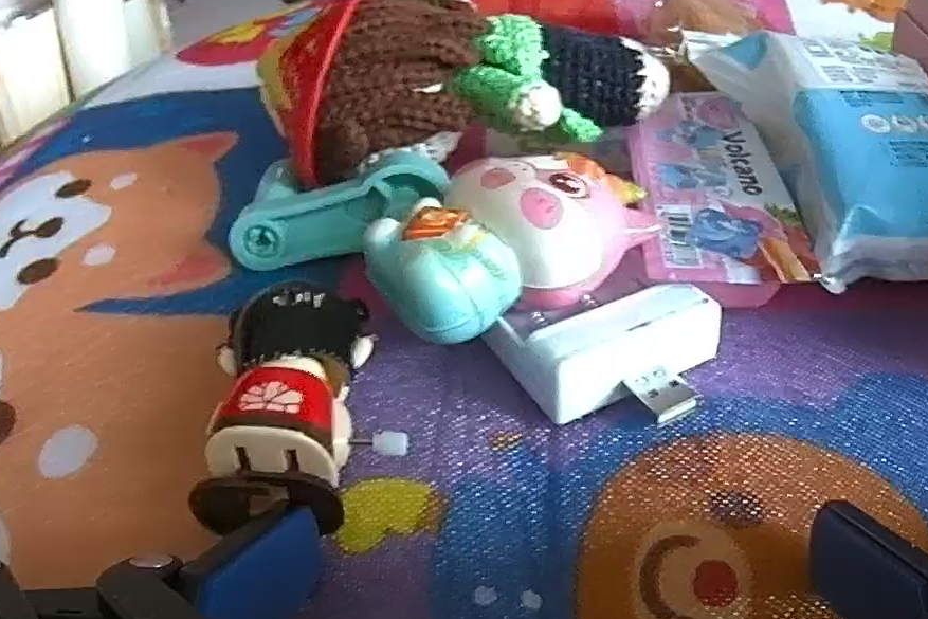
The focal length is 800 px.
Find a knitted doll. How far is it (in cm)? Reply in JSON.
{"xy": [444, 80], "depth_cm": 23.5}
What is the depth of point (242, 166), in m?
0.285
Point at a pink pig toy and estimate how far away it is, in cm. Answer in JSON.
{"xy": [560, 230], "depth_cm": 17.7}
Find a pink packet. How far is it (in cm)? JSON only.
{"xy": [708, 210], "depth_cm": 21.6}
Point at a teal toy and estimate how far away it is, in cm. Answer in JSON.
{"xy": [439, 272], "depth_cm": 17.1}
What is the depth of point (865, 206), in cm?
19.9
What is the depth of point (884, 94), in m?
0.228
